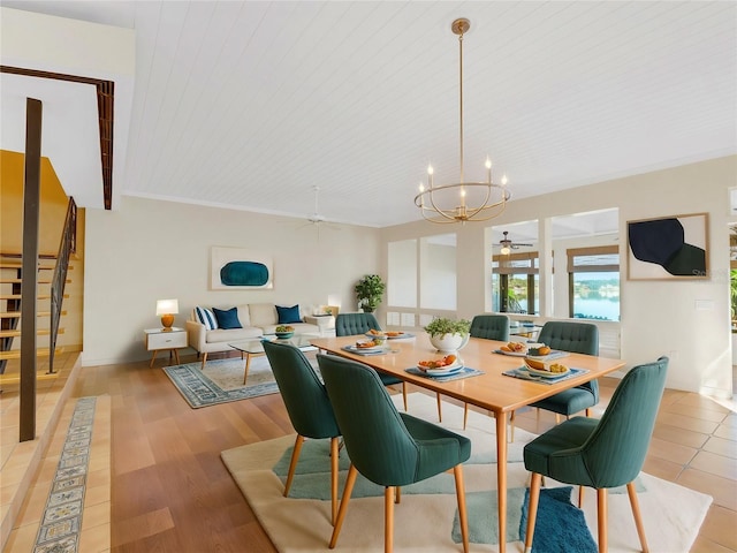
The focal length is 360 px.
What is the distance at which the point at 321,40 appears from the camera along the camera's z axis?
210cm

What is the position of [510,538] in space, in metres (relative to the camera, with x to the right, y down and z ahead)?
(0.67, 1.24, 1.71)

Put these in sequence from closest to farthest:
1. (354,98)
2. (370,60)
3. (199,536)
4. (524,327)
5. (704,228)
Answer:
1. (199,536)
2. (370,60)
3. (354,98)
4. (704,228)
5. (524,327)

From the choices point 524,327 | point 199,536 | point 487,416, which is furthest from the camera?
point 524,327

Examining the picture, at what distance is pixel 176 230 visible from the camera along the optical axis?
5875mm

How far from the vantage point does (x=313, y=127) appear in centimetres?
325

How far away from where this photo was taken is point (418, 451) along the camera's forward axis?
57.5 inches

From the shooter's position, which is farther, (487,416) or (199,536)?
(487,416)

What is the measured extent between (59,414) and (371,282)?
551 centimetres

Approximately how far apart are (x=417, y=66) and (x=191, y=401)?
359 cm

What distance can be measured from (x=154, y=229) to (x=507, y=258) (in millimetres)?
7815

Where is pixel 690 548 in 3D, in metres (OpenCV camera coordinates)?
(1.47, 1.25, 1.66)

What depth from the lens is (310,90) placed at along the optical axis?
8.63 feet

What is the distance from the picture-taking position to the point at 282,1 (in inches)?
71.5

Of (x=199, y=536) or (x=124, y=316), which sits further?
(x=124, y=316)

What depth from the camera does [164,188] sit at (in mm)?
5281

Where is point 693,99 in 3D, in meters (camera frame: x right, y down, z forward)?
(2.44, -1.32, 2.72)

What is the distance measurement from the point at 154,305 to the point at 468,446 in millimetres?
5535

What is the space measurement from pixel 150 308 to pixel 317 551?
16.9 ft

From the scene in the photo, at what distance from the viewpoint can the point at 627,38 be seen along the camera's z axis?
2.07 meters

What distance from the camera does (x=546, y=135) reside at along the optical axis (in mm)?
3381

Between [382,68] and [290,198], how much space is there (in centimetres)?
374

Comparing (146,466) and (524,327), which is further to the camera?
(524,327)
